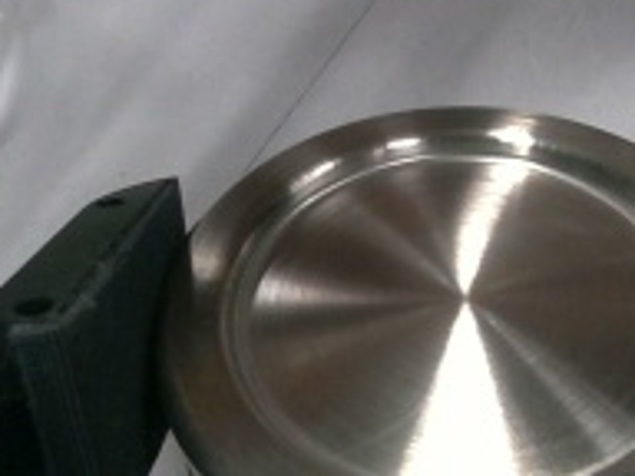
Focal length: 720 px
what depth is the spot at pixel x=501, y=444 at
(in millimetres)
around 68 millimetres

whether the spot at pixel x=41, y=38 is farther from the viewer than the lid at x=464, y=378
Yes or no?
yes

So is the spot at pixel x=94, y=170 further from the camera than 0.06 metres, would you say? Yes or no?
yes

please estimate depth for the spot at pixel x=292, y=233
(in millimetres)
around 89 millimetres

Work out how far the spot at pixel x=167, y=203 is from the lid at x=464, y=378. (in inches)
around 1.7 inches

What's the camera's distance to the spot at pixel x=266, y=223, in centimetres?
around 9.1 centimetres

